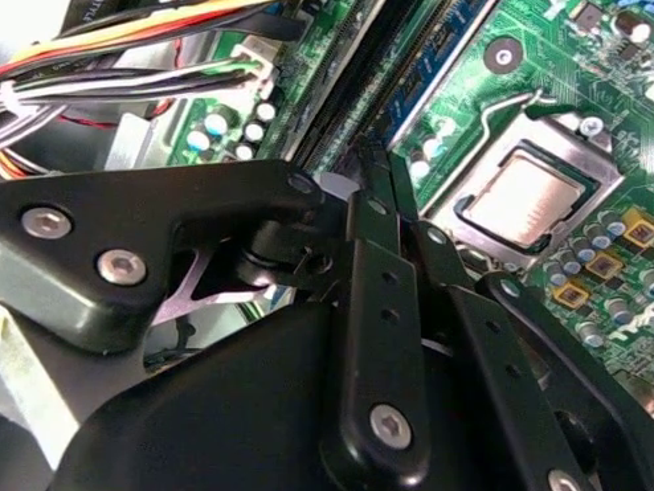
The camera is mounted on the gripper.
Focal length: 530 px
> how wide the processor socket at (526, 192) is? A rough figure will do.
Approximately 5 cm.
> Estimate how far from the lens the processor socket at (526, 192) is. A rough figure will do.
Roughly 18 cm.
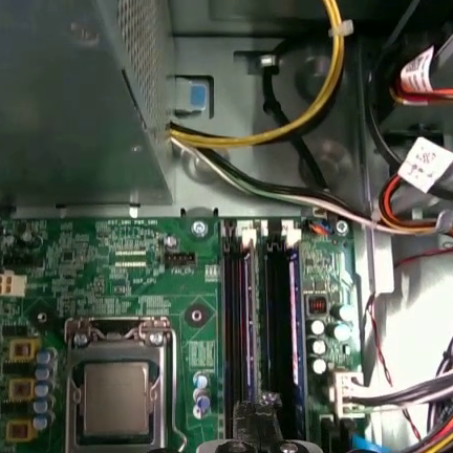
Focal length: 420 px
> how wide the square silver processor socket is? A rough figure will do.
Approximately 3 cm.
> Estimate how far from the lens the green motherboard at (64, 345) is. A rough figure will do.
Roughly 20 cm.
